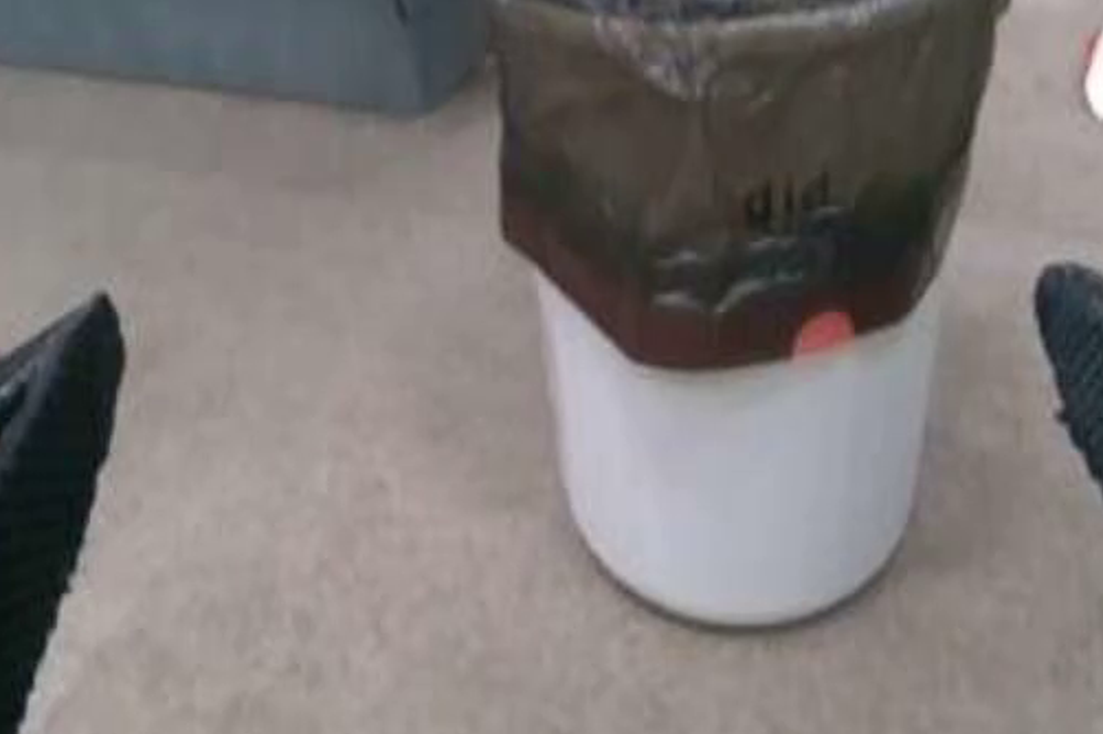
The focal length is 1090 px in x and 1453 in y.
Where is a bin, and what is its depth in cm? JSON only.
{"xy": [805, 42], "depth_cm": 42.4}
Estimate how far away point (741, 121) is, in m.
0.436
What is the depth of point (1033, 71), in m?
1.004
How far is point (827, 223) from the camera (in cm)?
45.8
